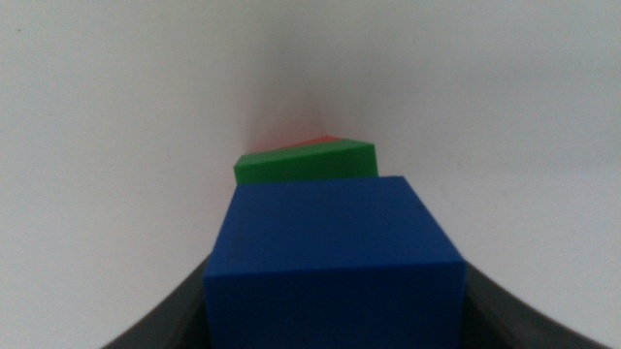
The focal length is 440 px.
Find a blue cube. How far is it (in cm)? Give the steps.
Location: (335, 270)
Endpoints: (209, 262), (464, 262)
Apparent size = 464 - 209 = 255 px
True size ≈ 5.7 cm
Distance from the camera = focal length · true size / apparent size = 440 · 5.7 / 255 = 9.8 cm
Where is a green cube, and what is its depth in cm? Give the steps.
Location: (337, 159)
Endpoints: (235, 164), (374, 157)
Apparent size = √((374 - 235)² + (164 - 157)²) = 139 px
True size ≈ 5.7 cm
Distance from the camera = focal length · true size / apparent size = 440 · 5.7 / 139 = 18.0 cm
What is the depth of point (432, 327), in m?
0.099
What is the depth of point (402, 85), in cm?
25.8
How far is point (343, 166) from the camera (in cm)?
17.3
